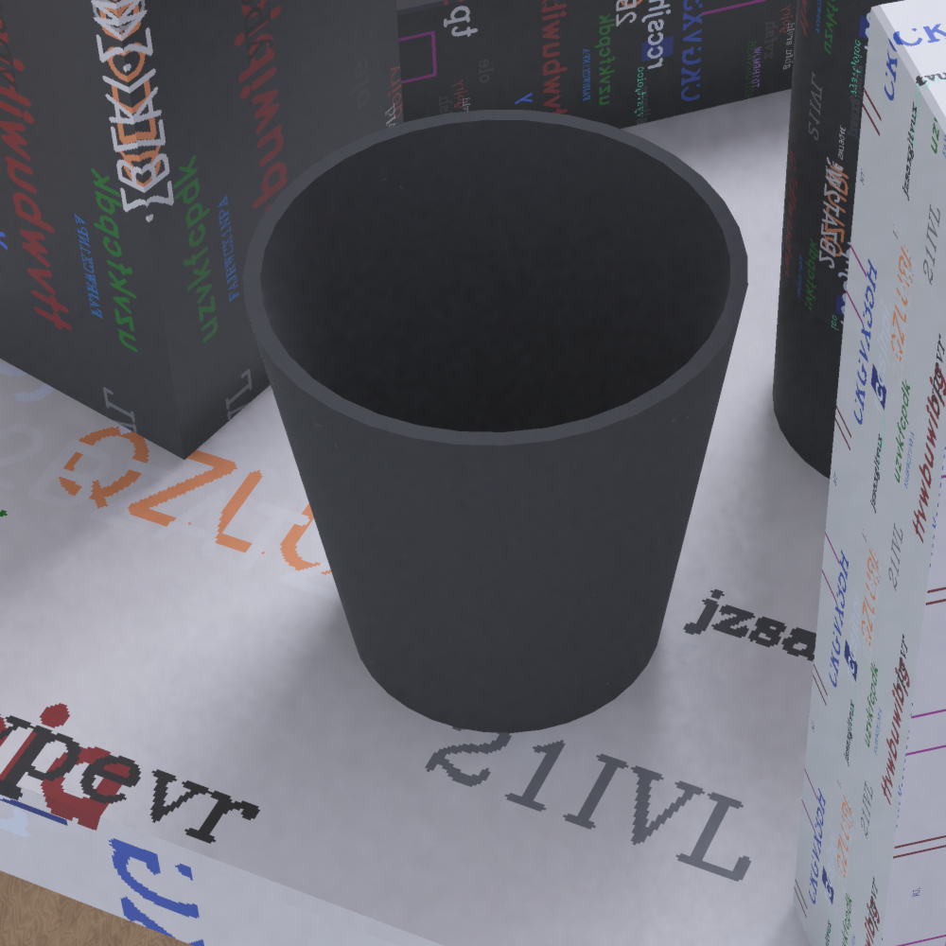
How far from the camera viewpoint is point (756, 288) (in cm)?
59.9

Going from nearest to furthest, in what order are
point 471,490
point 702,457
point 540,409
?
point 471,490, point 702,457, point 540,409

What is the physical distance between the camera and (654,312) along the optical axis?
0.508 meters

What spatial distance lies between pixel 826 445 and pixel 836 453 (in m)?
0.150

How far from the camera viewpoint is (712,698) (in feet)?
1.704

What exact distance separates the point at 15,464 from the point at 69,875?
93 millimetres

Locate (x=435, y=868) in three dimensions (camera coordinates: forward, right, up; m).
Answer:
(0.494, -0.007, -0.070)

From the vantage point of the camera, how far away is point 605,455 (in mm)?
452

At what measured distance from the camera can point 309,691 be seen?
1.718 feet

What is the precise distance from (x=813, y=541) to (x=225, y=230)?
131 millimetres

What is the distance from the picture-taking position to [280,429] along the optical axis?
1.880 ft

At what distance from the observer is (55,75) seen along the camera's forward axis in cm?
51.1

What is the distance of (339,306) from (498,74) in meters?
0.126

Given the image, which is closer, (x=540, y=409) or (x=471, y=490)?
(x=471, y=490)

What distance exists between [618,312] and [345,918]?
0.122 meters

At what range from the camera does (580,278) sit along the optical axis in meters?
0.517

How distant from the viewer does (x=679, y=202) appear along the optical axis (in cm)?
49.1

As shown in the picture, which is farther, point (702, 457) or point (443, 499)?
point (702, 457)

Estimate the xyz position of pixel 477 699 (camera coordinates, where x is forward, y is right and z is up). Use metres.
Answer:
(0.506, 0.001, -0.041)

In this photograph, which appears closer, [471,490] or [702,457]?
[471,490]

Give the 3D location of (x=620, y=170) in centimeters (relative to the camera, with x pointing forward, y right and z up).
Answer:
(49.9, 2.6, 5.4)

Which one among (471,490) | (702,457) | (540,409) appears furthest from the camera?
(540,409)

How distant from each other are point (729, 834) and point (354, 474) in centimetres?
9.9
